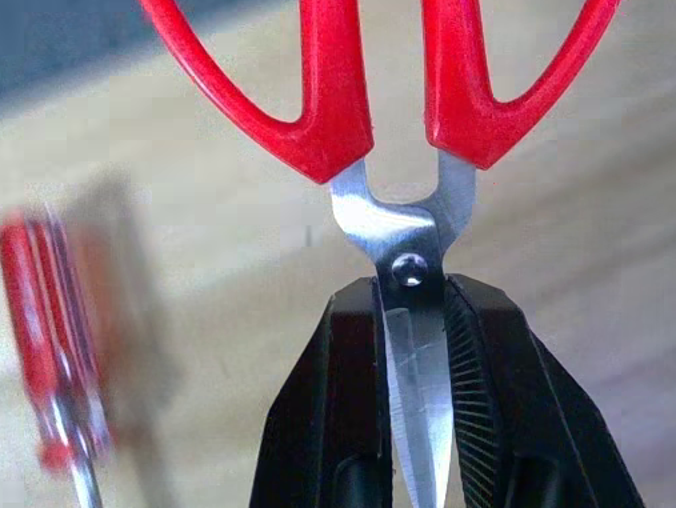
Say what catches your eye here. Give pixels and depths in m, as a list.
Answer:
- slim red-handled screwdriver (56, 327): 0.181 m

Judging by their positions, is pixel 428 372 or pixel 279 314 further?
pixel 279 314

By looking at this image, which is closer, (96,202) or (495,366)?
(495,366)

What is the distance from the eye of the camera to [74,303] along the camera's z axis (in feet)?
0.611

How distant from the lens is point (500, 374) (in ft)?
0.226

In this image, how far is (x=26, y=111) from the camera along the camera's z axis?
0.700 ft

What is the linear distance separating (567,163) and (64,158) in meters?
0.186

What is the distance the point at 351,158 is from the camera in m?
0.093

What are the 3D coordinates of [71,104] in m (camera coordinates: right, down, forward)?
(-0.106, -0.059, 0.211)

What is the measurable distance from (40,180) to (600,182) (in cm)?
20.5

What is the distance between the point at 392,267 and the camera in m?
0.098

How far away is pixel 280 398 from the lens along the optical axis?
2.81 inches

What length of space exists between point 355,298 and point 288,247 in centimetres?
9.7

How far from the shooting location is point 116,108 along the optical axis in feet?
0.683

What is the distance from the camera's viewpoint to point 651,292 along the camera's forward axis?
0.531ft

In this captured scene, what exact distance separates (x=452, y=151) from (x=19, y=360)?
169 millimetres

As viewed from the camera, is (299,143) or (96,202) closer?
(299,143)

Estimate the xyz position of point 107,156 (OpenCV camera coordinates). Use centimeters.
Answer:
(-8.8, -3.7, 20.4)
